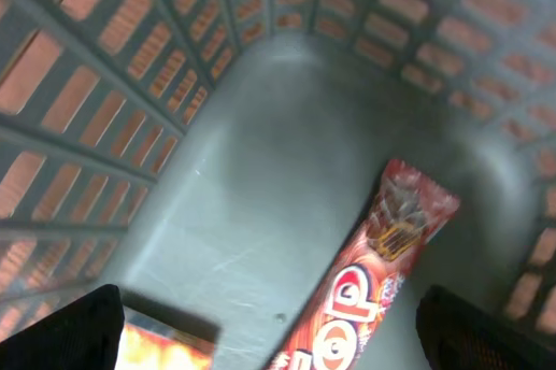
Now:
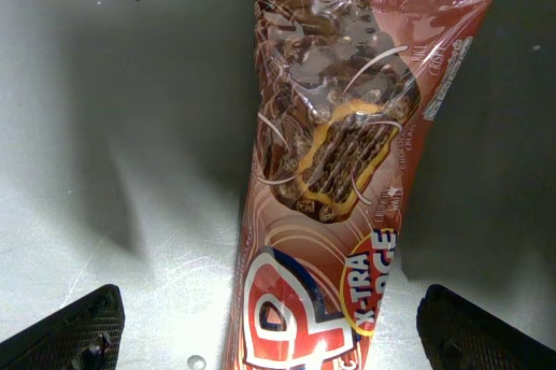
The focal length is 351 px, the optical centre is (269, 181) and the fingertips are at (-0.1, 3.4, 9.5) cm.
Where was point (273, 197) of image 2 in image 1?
[366, 244]
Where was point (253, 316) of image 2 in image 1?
[337, 291]
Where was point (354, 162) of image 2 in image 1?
[401, 242]
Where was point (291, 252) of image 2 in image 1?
[365, 269]
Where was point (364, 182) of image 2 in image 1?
[401, 251]
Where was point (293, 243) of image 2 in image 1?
[367, 266]
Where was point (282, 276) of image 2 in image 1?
[358, 277]
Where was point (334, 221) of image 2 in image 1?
[388, 260]
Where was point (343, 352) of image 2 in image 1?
[369, 321]
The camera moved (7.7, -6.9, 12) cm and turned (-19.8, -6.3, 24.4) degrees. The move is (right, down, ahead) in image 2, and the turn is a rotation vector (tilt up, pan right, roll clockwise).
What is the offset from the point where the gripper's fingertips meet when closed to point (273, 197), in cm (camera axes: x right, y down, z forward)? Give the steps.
Match in image 1: (366, 244)
Lens distortion: small
Without the rotation = (366, 244) rotated by (19.8, 6.3, -24.4) degrees = (403, 68)
Disparity in x = 403 - 273 = 130 px
Pixels from centre = 403 - 269 = 134 px
Depth = (focal length * move right - pixels from centre * move ahead) / disparity = (351 * 7.7 - 134 * 12) / 130 = (2702.7 - 1608) / 130 = 1094.7 / 130 = 8.4 cm
Right of the camera = (x - centre x) * depth / focal length = (273 - 269) * 8.4 / 351 = 0.1 cm
Down from the camera = (y - centre y) * depth / focal length = (197 - 181) * 8.4 / 351 = 0.4 cm
Offset = (right, down, depth) - fingertips = (0.1, 0.4, 8.4) - (-0.1, 3.4, 9.5) = (0.2, -3.0, -1.1) cm
Would closing now pinch that exact spot? no
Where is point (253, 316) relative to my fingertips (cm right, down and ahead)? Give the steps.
Match in image 1: (337, 291)
Lens distortion: small
Without the rotation = (337, 291) rotated by (19.8, 6.3, -24.4) degrees = (389, 125)
Disparity in y = 125 - 316 = -191 px
Pixels from centre = 125 - 181 = -56 px
Depth = (focal length * move down - pixels from centre * move ahead) / disparity = (351 * (-6.9) - (-56) * 12) / (-191) = (-2421.9 - (-672)) / (-191) = -1749.9 / (-191) = 9.2 cm
Right of the camera = (x - centre x) * depth / focal length = (253 - 269) * 9.2 / 351 = -0.4 cm
Down from the camera = (y - centre y) * depth / focal length = (316 - 181) * 9.2 / 351 = 3.5 cm
Offset = (right, down, depth) - fingertips = (-0.4, 3.5, 9.2) - (-0.1, 3.4, 9.5) = (-0.3, 0.1, -0.3) cm
Would closing now pinch that exact spot? yes
